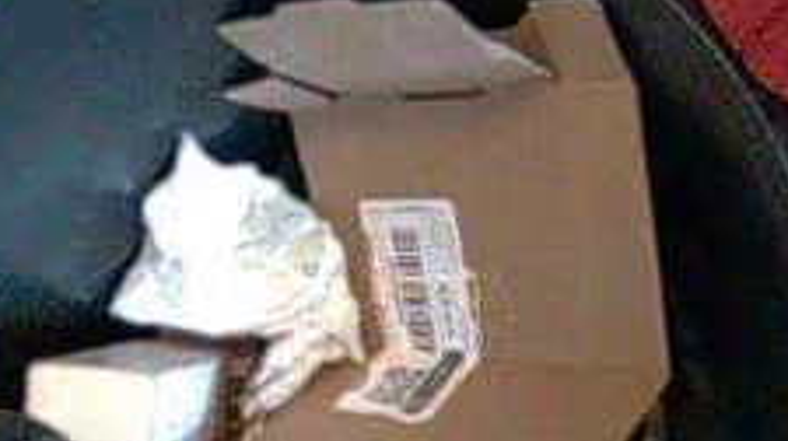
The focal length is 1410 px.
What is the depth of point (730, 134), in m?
0.40
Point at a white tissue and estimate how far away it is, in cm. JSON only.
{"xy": [232, 264], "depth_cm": 52.4}
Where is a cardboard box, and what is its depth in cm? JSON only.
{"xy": [467, 159], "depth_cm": 47.6}
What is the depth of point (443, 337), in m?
0.52
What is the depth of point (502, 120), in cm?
45.9
